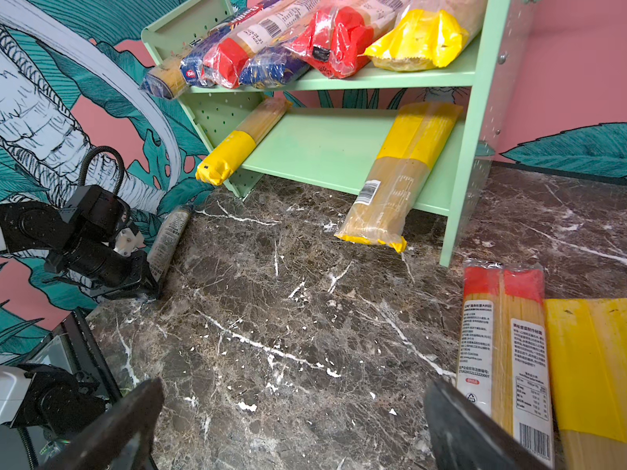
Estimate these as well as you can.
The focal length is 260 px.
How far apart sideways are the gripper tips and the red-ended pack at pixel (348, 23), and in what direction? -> Right by 5.8 centimetres
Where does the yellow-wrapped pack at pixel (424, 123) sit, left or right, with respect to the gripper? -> Right
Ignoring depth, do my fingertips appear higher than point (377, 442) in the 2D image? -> Yes
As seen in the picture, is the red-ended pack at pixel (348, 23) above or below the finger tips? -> Above
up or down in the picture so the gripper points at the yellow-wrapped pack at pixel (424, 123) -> Up
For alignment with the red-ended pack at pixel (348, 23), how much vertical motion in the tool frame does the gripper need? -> Up by 14.9 centimetres
